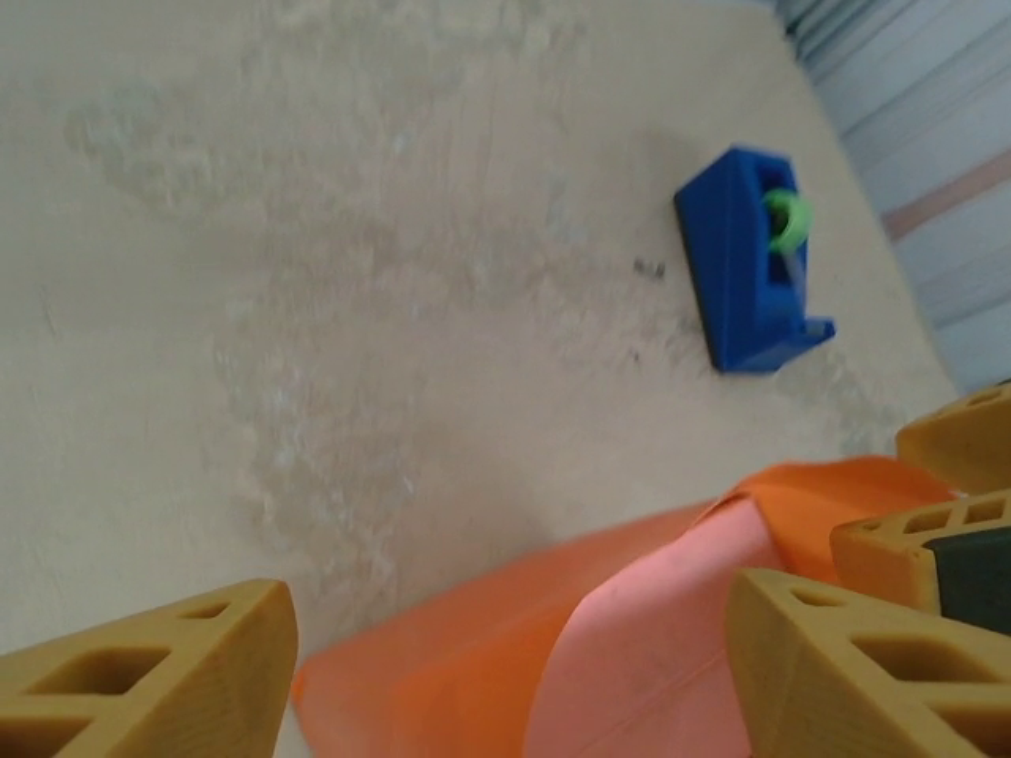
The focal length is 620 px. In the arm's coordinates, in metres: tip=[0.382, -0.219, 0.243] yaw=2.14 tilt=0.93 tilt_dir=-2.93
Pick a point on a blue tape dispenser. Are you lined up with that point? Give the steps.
Blue tape dispenser: pixel (741, 269)
Spot straight below the gripper: (291, 617)
Gap right in the picture ~ 0.264 m
Gap up in the picture ~ 0.230 m
Picture right, in the arm's axes = (cos(yaw), sin(yaw)) = (cos(2.14), sin(2.14)) = (-0.539, 0.842)
Picture up, in the arm's axes = (-sin(yaw), cos(yaw)) = (-0.842, -0.539)
Move = gap right * picture right + gap up * picture up = 0.264 * (-0.539, 0.842) + 0.230 * (-0.842, -0.539) = (-0.336, 0.098) m
New position = tip + move = (0.382, -0.219) + (-0.336, 0.098) = (0.046, -0.121) m
Distance to move = sqrt((-0.336)**2 + 0.098**2) = 0.350 m
Lined up (within 0.02 m)? 0.350 >= 0.02, so no
